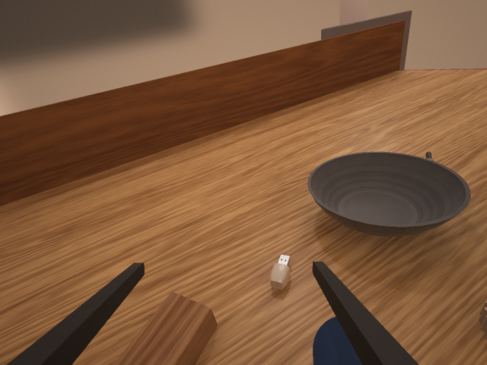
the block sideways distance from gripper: Left: 4 cm.
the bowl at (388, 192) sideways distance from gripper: Right: 17 cm.
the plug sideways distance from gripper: Right: 4 cm.
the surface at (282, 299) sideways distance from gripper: Right: 4 cm.
